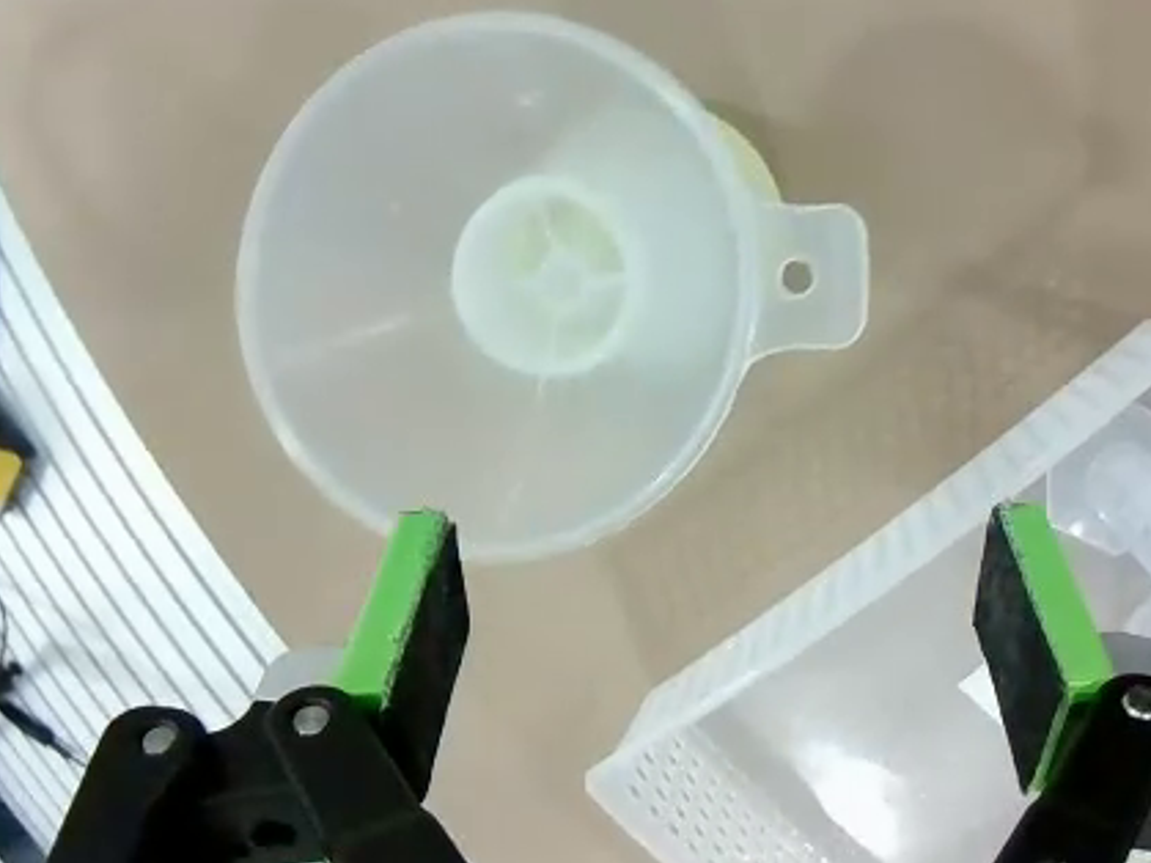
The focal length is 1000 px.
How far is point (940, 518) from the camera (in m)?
0.340
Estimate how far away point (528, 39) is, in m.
0.177
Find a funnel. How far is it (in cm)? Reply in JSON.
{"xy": [523, 276], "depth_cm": 22.9}
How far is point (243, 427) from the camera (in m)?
0.423
